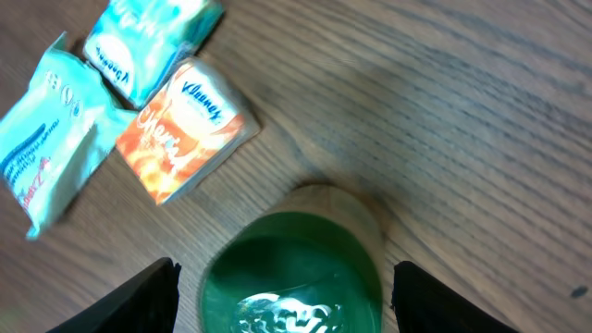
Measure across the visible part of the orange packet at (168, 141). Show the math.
Real size ≈ 7.6 cm
Edges: (134, 171), (231, 87)
Apparent size = √((231 - 134)² + (171 - 87)²) = 128 px
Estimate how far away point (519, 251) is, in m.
0.16
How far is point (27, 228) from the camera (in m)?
0.24
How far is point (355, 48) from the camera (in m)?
0.16
